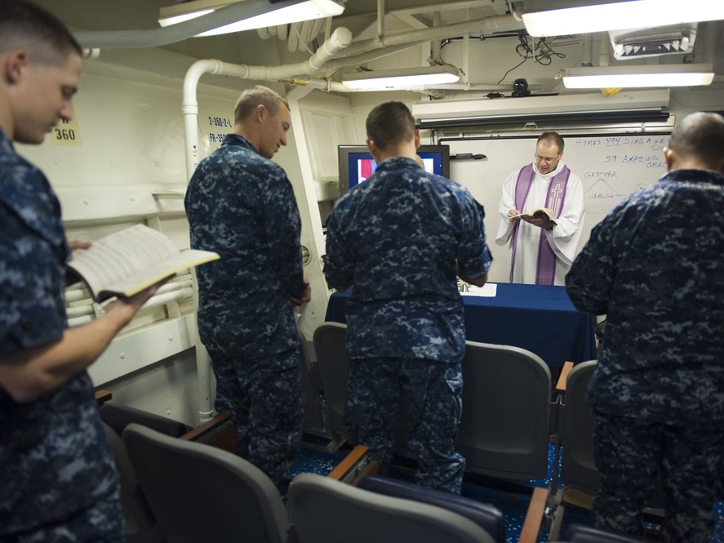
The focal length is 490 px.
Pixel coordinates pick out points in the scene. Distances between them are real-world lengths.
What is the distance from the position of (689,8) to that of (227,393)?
241cm

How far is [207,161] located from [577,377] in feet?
5.11

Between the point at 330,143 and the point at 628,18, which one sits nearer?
the point at 628,18

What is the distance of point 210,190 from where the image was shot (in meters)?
1.81

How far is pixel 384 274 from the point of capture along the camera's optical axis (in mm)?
1739

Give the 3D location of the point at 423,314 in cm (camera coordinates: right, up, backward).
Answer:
(21, -15, -172)

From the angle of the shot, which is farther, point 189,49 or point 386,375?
point 189,49

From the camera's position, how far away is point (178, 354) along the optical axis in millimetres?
2703

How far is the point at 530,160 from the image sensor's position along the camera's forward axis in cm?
418

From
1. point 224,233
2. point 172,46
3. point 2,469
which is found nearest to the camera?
point 2,469

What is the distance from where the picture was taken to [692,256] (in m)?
1.34

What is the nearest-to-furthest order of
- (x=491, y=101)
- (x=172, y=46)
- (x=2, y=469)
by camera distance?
(x=2, y=469), (x=172, y=46), (x=491, y=101)

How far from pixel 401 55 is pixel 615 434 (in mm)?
3821

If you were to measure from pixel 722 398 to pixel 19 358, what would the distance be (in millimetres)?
1626

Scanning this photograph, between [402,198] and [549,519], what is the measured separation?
4.09ft

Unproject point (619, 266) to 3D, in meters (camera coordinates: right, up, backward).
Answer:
(0.76, 0.01, -1.46)

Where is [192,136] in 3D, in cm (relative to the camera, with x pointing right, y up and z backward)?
(-85, 67, -246)

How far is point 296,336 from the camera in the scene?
195cm

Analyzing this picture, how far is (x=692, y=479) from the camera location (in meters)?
1.42

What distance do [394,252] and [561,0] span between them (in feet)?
4.04

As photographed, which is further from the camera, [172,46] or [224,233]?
[172,46]

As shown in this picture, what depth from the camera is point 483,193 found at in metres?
4.43

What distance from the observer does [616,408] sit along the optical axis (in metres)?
1.46
